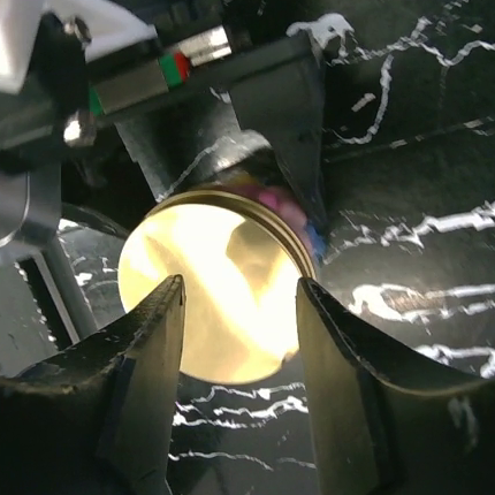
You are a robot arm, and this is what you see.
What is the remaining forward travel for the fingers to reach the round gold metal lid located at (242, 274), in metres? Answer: 0.018 metres
